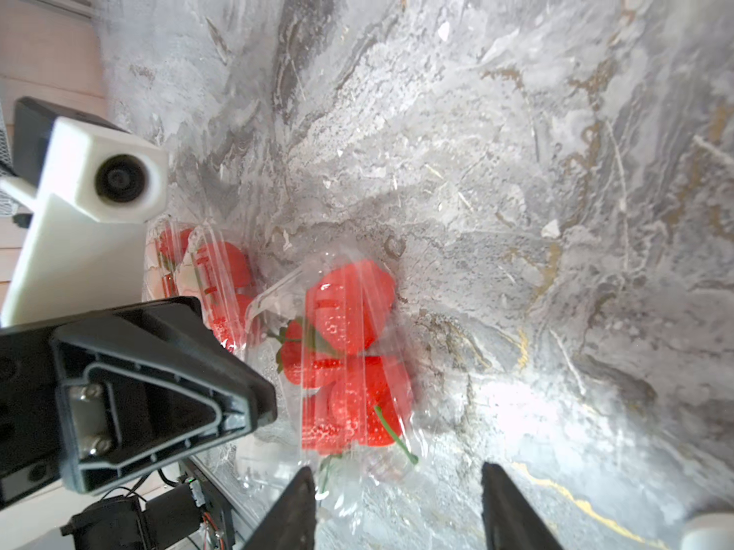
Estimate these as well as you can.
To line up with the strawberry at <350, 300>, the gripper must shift left.
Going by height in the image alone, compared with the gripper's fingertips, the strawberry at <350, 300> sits higher.
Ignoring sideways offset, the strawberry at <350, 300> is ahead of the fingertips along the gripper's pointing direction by 0.075 m.
